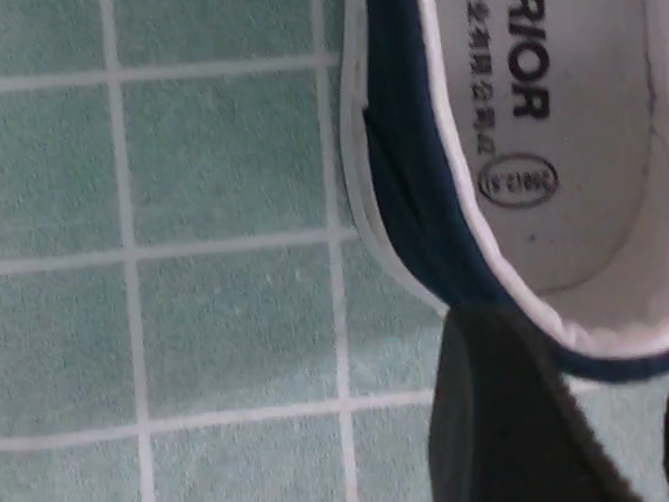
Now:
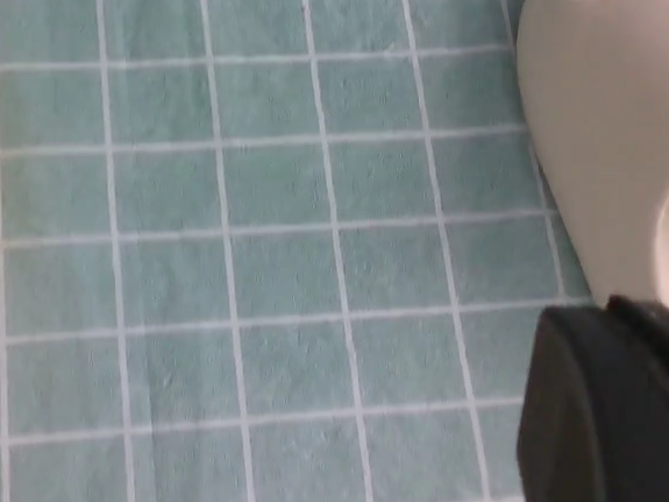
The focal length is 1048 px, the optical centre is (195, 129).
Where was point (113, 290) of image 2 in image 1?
out of view
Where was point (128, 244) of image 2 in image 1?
out of view
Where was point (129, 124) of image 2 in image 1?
out of view
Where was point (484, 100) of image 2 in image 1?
out of view
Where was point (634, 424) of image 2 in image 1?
on the gripper
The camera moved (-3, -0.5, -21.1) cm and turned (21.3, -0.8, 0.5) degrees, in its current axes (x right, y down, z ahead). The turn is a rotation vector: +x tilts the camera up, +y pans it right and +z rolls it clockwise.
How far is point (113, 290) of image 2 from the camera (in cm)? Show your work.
In image 1: out of view, so can't triangulate
Depth ~ 43.0 cm
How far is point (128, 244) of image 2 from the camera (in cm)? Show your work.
In image 1: out of view, so can't triangulate
Depth ~ 43.7 cm
